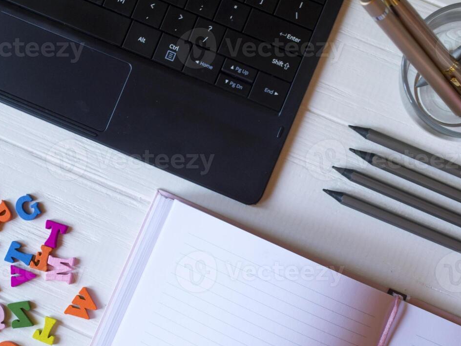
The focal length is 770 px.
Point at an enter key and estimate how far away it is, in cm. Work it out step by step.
Pixel: (276, 30)
Edges: (247, 21), (309, 39)
Apparent size = sqrt((309 - 247)^2 + (39 - 21)^2) = 65 px
Real size ≈ 3.8 cm
Distance from the camera = focal length * real size / apparent size = 770 * 3.8 / 65 = 45.0 cm
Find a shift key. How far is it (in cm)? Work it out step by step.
Pixel: (261, 55)
Edges: (222, 41), (297, 67)
Apparent size = sqrt((297 - 222)^2 + (67 - 41)^2) = 79 px
Real size ≈ 4.7 cm
Distance from the camera = focal length * real size / apparent size = 770 * 4.7 / 79 = 45.8 cm
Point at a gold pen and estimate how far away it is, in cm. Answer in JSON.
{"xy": [431, 46], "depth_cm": 36.5}
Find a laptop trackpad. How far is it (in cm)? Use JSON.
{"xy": [49, 72], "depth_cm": 46.4}
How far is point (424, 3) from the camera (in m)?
0.472
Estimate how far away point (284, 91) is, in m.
0.455
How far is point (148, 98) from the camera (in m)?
0.459
